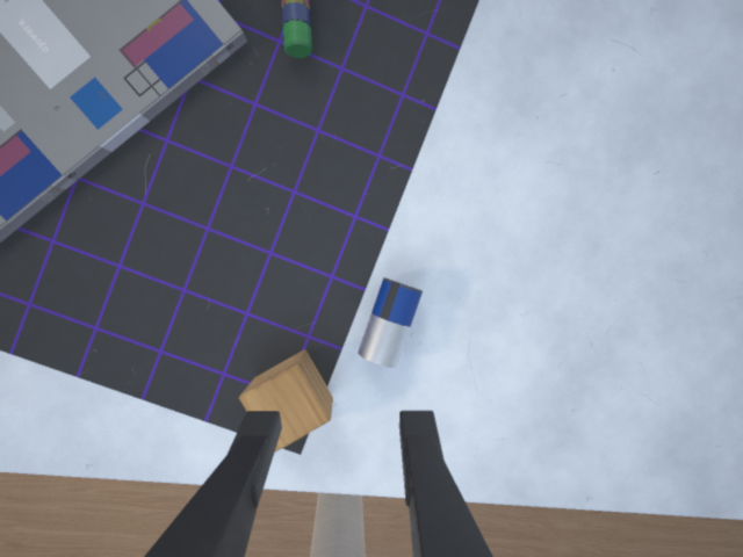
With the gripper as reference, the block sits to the left.
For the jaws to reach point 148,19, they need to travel 12.2 cm to the left, 13.9 cm up and 17.0 cm forward.
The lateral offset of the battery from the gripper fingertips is 1.9 cm to the right.
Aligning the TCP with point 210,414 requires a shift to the left.
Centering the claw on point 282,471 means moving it 5.0 cm to the left and 13.0 cm down.
